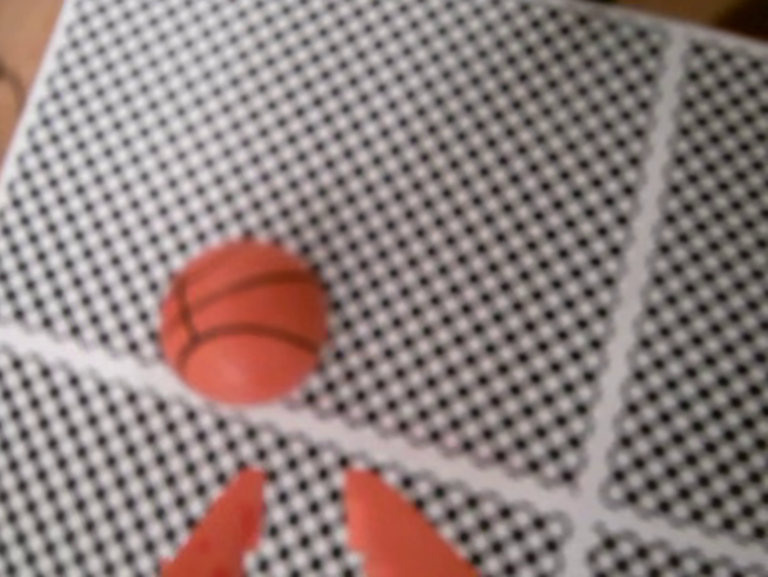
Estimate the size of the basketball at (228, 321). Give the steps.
Real size ≈ 5.2 cm
Endpoints: (161, 321), (325, 321)
Apparent size = 325 - 161 = 164 px
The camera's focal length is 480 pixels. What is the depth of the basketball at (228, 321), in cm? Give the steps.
Depth = focal length · real size / apparent size = 480 · 5.2 / 164 = 15.2 cm
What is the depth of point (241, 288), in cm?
14.5
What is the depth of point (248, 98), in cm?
21.1
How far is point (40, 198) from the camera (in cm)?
20.8
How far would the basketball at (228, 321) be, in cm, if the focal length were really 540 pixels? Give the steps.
Depth = focal length · real size / apparent size = 540 · 5.2 / 164 = 17.1 cm
